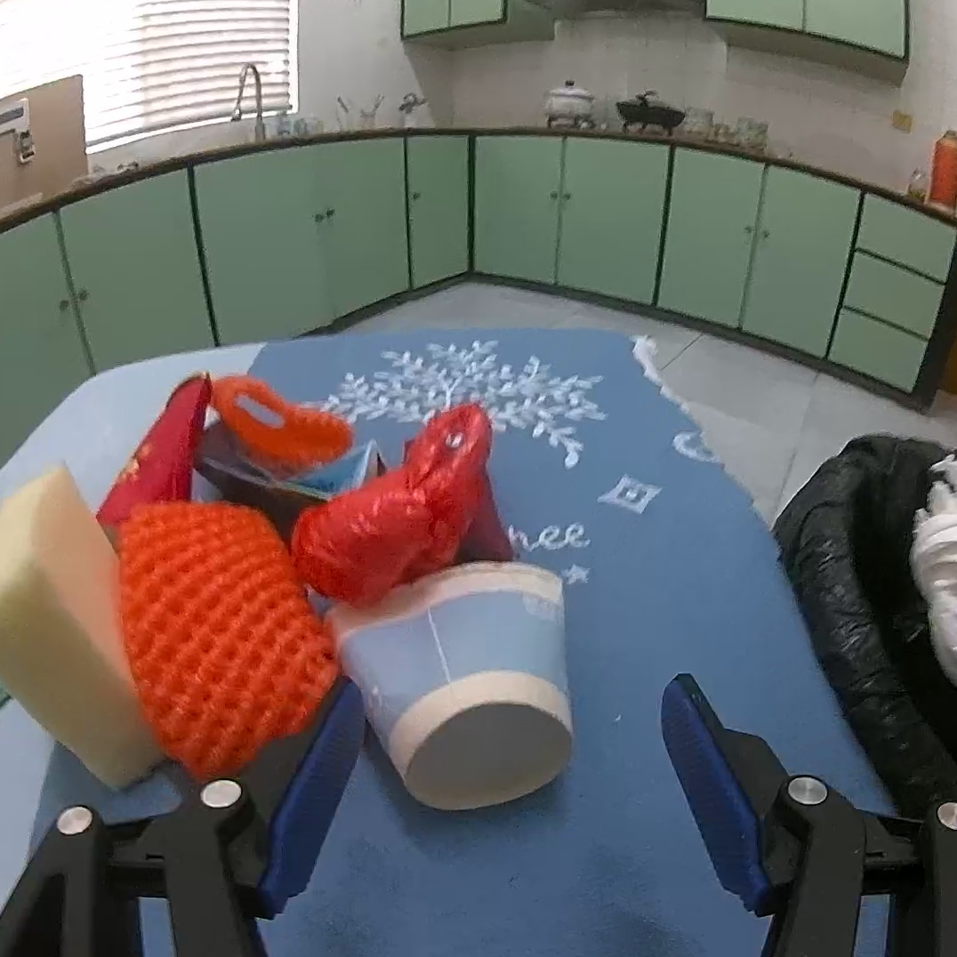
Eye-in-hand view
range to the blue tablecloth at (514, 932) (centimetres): 12
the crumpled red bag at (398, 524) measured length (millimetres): 76
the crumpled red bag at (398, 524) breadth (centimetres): 4
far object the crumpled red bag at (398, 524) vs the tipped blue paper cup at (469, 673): crumpled red bag
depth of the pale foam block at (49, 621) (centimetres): 11
